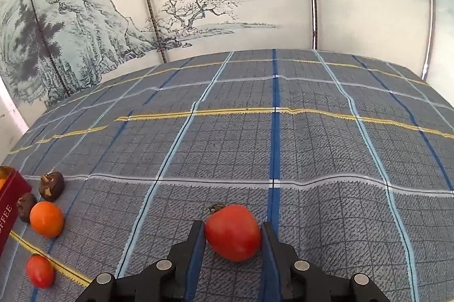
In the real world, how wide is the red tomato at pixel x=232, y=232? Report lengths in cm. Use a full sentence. Measured across, the red tomato at pixel x=232, y=232 comes to 3.2 centimeters.
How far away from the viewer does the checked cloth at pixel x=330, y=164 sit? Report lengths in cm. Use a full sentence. The checked cloth at pixel x=330, y=164 sits 16.5 centimeters from the camera.
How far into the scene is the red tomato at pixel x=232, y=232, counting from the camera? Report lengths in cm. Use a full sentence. The distance from the camera to the red tomato at pixel x=232, y=232 is 10.8 centimeters.
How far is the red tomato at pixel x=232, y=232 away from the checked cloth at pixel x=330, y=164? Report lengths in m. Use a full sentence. The vector from the red tomato at pixel x=232, y=232 to the checked cloth at pixel x=330, y=164 has a length of 0.111 meters.
